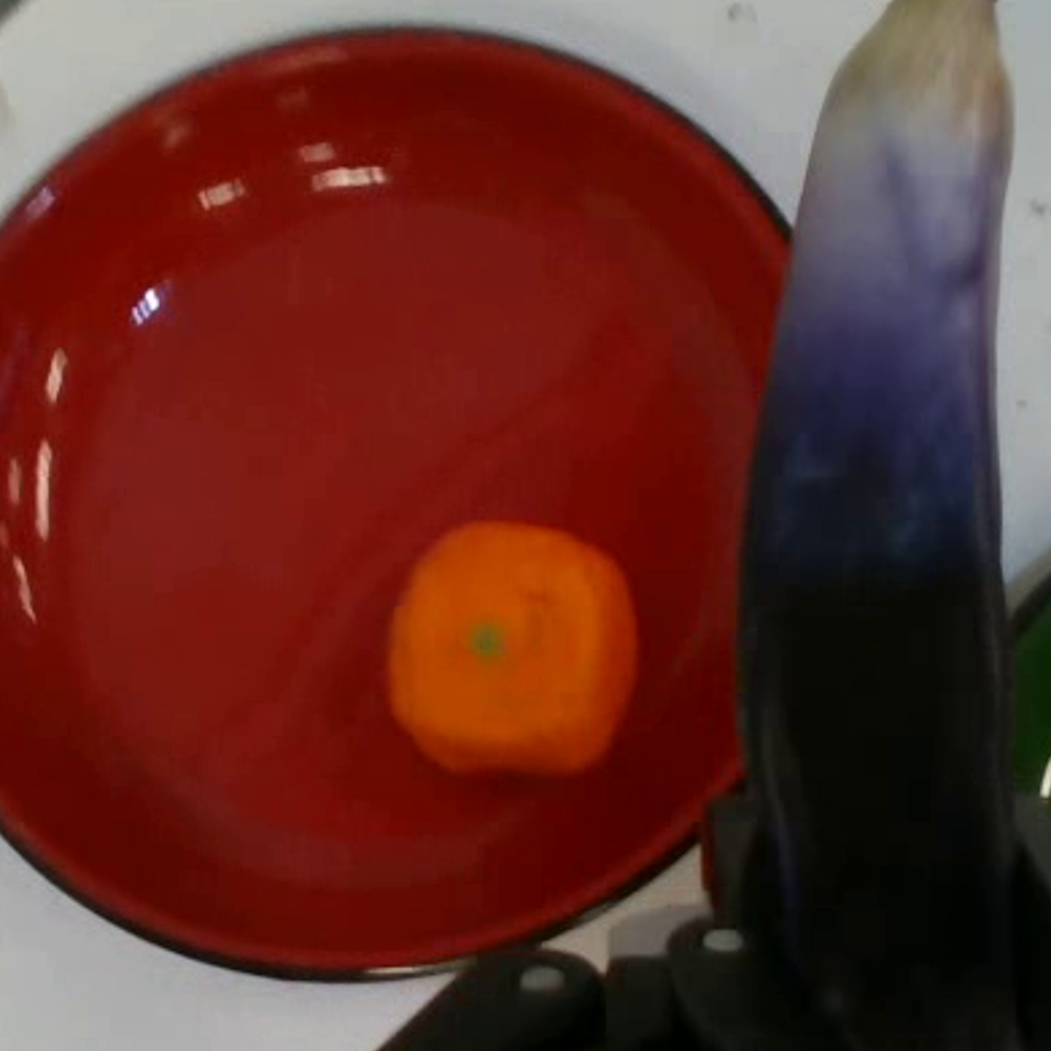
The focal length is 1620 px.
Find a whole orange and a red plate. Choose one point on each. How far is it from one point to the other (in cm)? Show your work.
Whole orange: pixel (510, 648), depth ≈ 37.5 cm
Red plate: pixel (130, 499), depth ≈ 44.3 cm
Difference in the image plane ≈ 11.3 cm
Depth difference = 44.3 - 37.5 = 6.8 cm
Straight-line distance = √(difference in the image plane² + depth difference²) = √(11.3² + 6.8²) = 13.2 cm
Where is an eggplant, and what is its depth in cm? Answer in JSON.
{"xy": [882, 637], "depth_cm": 15.0}
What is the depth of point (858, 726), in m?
0.15
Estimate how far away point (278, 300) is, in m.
0.45
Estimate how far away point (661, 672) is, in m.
0.41
